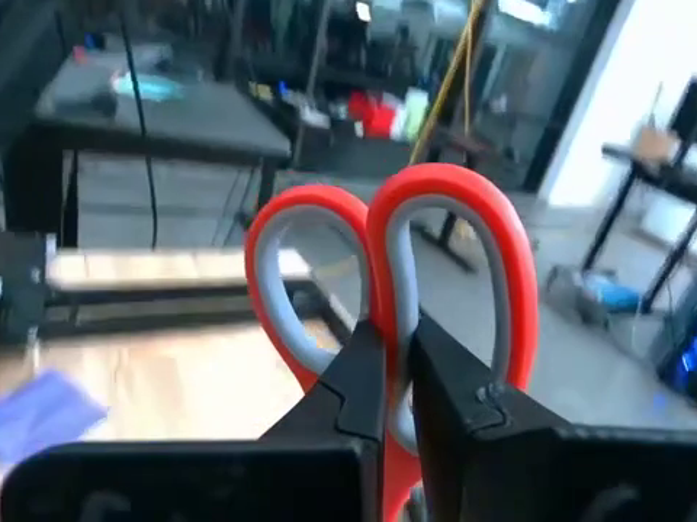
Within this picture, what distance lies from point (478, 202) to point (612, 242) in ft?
16.538

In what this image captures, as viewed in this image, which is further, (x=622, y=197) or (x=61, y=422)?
(x=622, y=197)

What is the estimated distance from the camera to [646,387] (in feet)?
7.939

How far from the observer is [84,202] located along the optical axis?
2.634m

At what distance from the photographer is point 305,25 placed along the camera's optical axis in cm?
358.1

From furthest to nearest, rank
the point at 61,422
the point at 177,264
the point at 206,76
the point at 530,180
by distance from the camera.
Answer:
1. the point at 530,180
2. the point at 206,76
3. the point at 177,264
4. the point at 61,422

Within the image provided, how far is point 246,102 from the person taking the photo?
103.2 cm

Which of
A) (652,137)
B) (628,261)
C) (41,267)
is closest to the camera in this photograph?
(41,267)

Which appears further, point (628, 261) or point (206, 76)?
point (628, 261)

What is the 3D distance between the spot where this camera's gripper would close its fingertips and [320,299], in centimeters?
51.0

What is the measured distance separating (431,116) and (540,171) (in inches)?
135.99

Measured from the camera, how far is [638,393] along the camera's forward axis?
2.356 metres

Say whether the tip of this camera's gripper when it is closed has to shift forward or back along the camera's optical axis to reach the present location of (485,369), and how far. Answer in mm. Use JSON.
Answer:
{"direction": "back", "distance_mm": 30}

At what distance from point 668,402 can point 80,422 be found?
2750mm

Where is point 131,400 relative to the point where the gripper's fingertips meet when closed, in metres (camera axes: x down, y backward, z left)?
(0.106, -0.306, 0.204)

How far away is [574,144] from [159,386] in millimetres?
5540

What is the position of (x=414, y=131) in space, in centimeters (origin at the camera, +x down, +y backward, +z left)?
(-67.3, -243.9, -34.3)

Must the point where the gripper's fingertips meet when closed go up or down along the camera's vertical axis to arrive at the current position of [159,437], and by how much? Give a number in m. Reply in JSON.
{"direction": "down", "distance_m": 0.128}

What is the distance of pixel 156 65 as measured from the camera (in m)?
1.028

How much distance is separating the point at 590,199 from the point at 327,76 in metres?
3.527

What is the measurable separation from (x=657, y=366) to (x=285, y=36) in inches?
131.78

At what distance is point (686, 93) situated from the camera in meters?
2.559

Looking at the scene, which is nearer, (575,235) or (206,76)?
(206,76)

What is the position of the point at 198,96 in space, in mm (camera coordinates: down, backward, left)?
(-337, -960, 307)

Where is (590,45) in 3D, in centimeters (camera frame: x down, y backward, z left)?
(-223.8, -484.3, -250.8)

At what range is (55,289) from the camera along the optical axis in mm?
486

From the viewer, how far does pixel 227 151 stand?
76.1 cm
